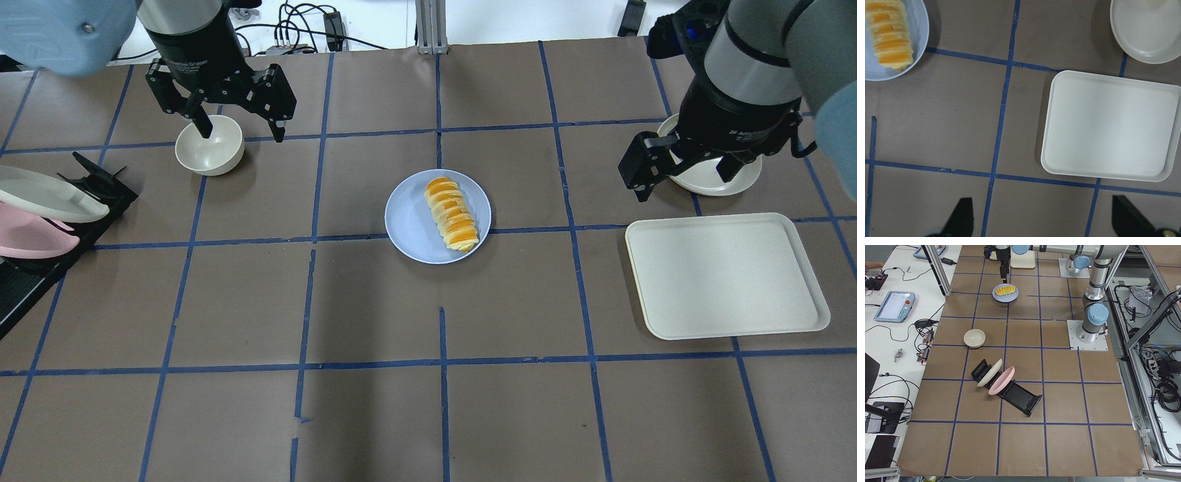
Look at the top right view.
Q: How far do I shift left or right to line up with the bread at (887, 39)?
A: 24.7 centimeters left.
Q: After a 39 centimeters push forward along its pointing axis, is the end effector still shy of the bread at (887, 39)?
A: No.
